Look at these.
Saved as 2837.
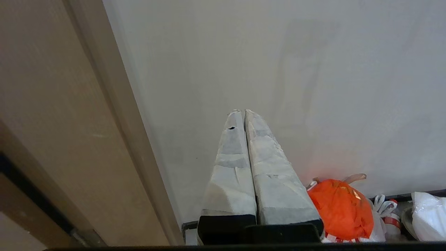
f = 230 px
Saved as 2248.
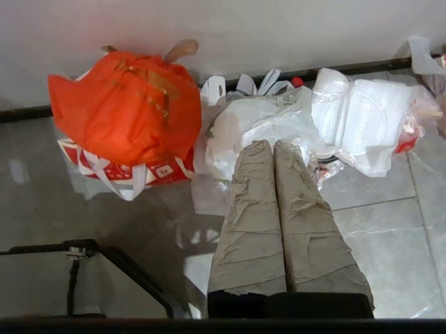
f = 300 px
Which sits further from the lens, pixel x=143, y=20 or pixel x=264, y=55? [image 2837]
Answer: Pixel x=264, y=55.
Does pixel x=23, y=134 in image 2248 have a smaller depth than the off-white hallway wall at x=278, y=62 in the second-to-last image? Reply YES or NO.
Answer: NO.
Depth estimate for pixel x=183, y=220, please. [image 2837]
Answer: 94.8 centimeters.
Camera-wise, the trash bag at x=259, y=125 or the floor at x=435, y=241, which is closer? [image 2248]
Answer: The trash bag.
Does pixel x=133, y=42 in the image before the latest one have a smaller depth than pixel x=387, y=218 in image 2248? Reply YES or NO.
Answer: YES.
